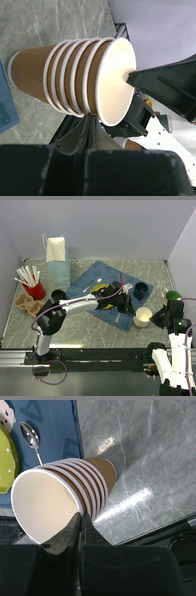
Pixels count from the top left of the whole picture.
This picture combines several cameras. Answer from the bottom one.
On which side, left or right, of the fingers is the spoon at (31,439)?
left
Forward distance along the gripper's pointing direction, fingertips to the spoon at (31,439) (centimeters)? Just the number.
20.8
